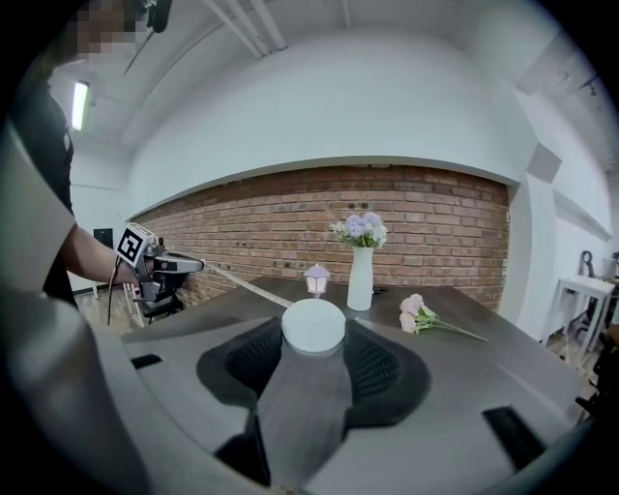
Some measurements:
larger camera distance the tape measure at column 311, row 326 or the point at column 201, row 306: The point at column 201, row 306.
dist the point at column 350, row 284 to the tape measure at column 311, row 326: 18.2 in.
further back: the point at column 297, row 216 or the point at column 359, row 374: The point at column 297, row 216.
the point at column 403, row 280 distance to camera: 28.7 in.
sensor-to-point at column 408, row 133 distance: 21.3 in.
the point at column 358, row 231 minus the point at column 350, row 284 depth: -4.5 in.
